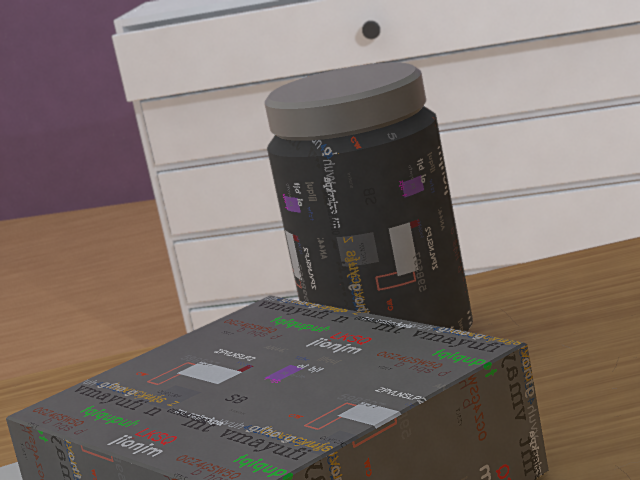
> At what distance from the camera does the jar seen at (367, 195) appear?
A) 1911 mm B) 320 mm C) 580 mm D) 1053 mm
C
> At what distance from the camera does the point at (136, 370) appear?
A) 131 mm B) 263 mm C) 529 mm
C
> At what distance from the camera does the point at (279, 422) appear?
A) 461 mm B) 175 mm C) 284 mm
A
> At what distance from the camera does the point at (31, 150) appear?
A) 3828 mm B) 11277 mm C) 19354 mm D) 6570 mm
A
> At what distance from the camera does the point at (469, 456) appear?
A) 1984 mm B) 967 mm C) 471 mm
C
